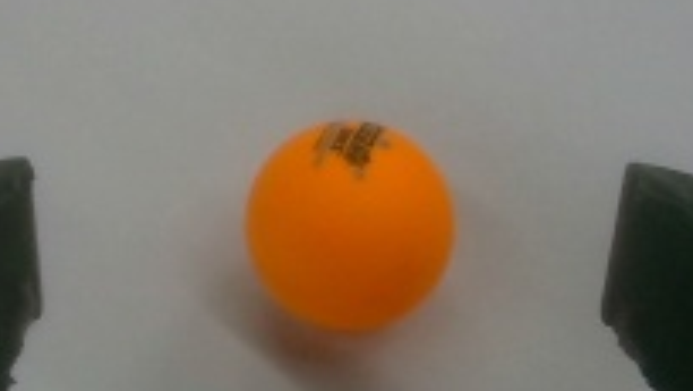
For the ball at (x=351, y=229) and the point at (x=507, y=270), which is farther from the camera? The point at (x=507, y=270)
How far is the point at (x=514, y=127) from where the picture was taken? 7.6 in
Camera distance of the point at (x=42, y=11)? 7.6 in
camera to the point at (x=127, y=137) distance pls 6.9 in
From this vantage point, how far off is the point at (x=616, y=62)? 8.2 in
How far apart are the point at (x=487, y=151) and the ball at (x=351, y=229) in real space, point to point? 2.7 in
